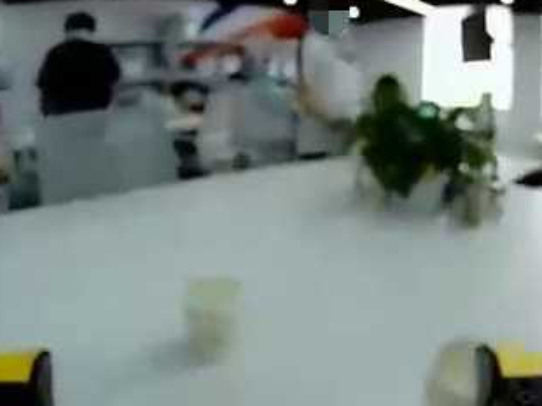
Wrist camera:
pixel (x=84, y=151) depth from viewpoint: 1015 millimeters.
pixel (x=133, y=307) vs pixel (x=18, y=130) nearer camera: Pixel (x=133, y=307).
the tabletop at (x=93, y=289) distance to camera: 539 millimeters.
depth to pixel (x=537, y=74): 4087 millimeters.
pixel (x=521, y=191) range from camera: 1075 millimeters.
relative depth pixel (x=326, y=49) wrt pixel (x=380, y=149): 716 millimeters.
range pixel (x=326, y=49) to pixel (x=380, y=149): 909 millimeters.
distance pixel (x=537, y=74) to pixel (x=133, y=307): 5740 millimeters.
